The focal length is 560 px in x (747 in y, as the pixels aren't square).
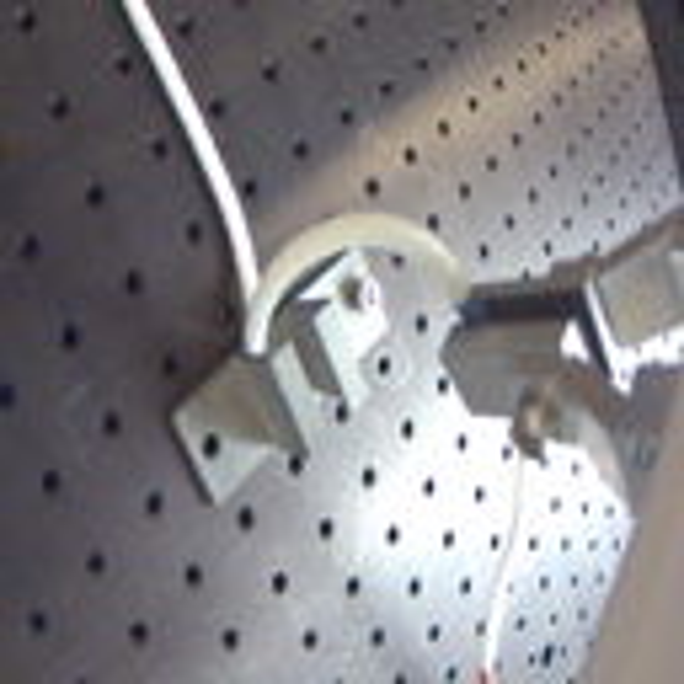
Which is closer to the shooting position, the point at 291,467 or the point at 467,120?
the point at 291,467

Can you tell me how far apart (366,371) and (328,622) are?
7.5 cm

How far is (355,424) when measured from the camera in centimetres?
21.3

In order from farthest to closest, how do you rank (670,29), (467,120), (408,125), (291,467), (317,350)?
(670,29), (467,120), (408,125), (291,467), (317,350)

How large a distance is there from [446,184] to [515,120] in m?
0.061

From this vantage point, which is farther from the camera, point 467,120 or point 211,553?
point 467,120

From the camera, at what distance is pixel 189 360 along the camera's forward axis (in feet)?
0.575

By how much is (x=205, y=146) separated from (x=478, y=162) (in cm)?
13.4

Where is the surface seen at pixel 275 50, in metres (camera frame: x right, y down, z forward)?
(-0.026, -0.080, 0.191)

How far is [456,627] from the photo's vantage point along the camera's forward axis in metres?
0.248

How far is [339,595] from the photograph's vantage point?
210mm

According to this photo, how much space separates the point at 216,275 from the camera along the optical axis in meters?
0.180

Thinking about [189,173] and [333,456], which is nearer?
[189,173]

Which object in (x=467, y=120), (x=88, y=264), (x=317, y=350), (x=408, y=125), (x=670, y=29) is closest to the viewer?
(x=88, y=264)

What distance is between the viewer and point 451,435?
24.3cm

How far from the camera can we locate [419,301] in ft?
0.758

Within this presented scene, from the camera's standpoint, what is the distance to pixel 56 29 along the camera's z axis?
0.146 meters

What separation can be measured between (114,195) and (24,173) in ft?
0.095

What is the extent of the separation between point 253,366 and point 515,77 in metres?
0.186

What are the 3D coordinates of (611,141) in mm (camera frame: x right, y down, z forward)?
(172, -100, 328)

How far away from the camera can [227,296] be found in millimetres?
183

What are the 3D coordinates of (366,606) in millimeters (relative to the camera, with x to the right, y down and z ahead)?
(8, 79, 217)

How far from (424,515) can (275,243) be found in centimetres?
10.8
